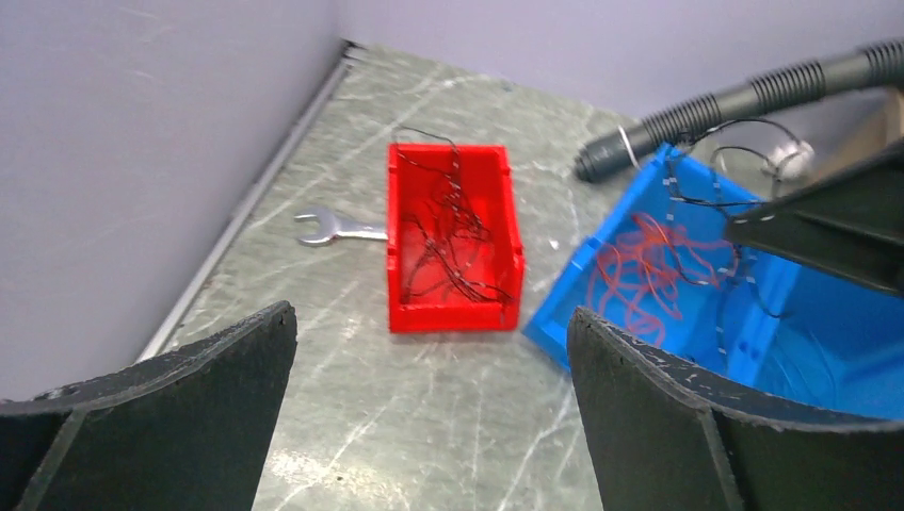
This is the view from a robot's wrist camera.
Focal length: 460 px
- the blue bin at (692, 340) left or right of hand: right
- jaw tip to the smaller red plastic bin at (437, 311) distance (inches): 10.7
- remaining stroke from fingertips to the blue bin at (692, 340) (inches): 6.0
